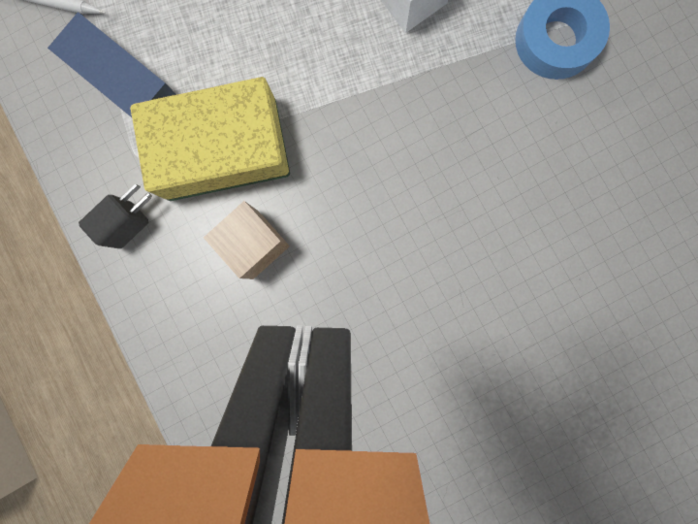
> I'm trying to tell which is farther from the camera, the surface at (x=159, y=0) or the block near (x=246, y=242). Tell me briefly.
The surface at (x=159, y=0).
> From this vantage point, how far off is the sponge near (x=209, y=140)? (Unit: m) Tell me briefly.
0.332 m.
> How much deeper does the surface at (x=26, y=449) sit in the image than the charger near (x=115, y=219)? (Unit: m) Answer in a sentence.
The surface at (x=26, y=449) is 0.931 m farther back.
